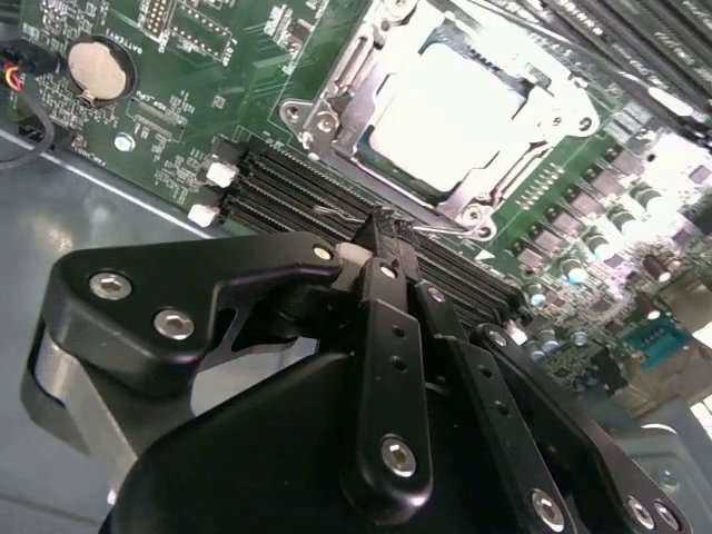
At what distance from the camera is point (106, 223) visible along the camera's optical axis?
0.167 meters

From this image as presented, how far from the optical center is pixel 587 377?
0.235 m

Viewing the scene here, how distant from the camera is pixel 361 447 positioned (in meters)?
0.061

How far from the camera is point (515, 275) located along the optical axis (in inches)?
7.98

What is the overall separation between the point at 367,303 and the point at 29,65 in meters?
0.143

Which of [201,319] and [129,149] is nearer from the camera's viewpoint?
[201,319]

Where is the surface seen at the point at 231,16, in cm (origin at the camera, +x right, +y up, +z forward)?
(-4.1, 8.4, 14.8)

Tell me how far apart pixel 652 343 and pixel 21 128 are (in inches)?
11.44

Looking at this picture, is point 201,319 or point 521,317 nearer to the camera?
point 201,319

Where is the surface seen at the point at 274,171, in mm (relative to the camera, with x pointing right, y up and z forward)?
(-32, 37, 177)

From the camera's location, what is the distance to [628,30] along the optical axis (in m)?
0.144

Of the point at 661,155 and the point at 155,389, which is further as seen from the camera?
the point at 661,155

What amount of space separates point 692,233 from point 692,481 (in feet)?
0.332

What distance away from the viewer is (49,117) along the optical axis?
15.8 cm

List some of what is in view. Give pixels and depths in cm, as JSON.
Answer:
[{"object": "coin battery", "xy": [97, 69], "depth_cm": 15.4}, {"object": "cpu cover", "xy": [506, 167], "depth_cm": 16.8}]

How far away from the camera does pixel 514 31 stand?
14.6cm

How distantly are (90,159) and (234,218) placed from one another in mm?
63

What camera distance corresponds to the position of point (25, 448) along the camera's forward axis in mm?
267
